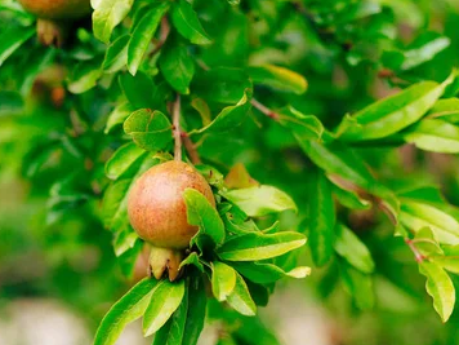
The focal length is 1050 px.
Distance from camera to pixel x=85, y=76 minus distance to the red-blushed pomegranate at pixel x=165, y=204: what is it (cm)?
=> The camera's distance to pixel x=85, y=76 is greater than its distance to the red-blushed pomegranate at pixel x=165, y=204 by 11.3 cm.
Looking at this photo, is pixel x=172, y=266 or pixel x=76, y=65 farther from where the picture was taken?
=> Of pixel x=172, y=266 and pixel x=76, y=65, the more remote from the camera is pixel x=76, y=65.
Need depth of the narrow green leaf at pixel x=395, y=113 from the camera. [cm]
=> The narrow green leaf at pixel x=395, y=113 lies at roughly 72.7 cm from the camera.
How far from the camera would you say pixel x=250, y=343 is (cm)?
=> The z-distance from the camera to pixel x=250, y=343 is 79.2 cm.
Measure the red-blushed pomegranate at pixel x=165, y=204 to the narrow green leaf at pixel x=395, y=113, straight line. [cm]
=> Straight-line distance, the red-blushed pomegranate at pixel x=165, y=204 to the narrow green leaf at pixel x=395, y=113: 20.2 cm.
